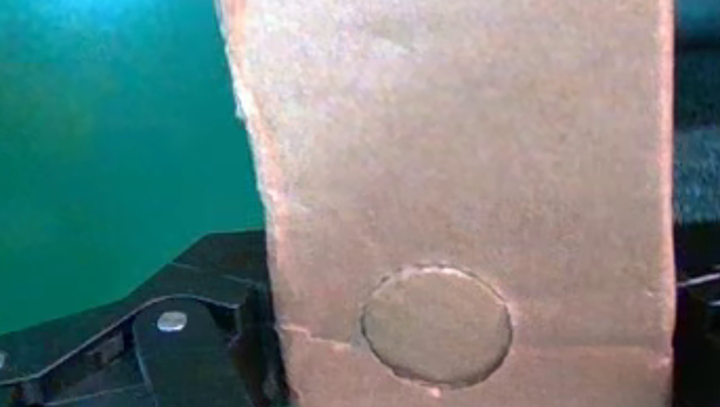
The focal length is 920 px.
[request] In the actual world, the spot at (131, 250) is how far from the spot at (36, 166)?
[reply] 0.5ft.
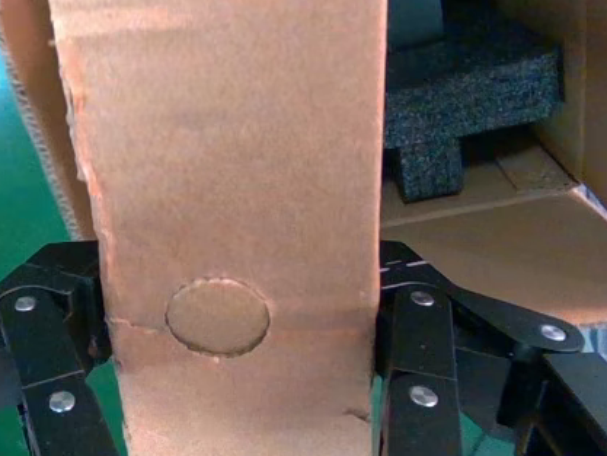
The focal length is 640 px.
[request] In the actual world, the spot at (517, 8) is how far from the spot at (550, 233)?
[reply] 0.6ft.
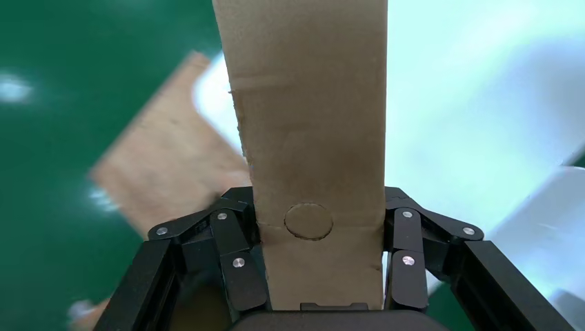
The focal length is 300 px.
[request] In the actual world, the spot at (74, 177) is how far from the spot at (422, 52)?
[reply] 2.3ft.
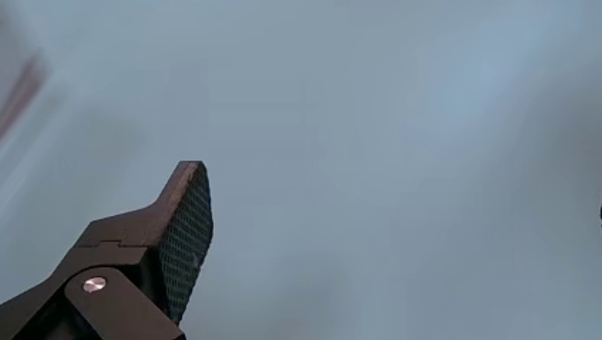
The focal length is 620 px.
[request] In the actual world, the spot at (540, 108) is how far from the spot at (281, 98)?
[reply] 0.7ft.
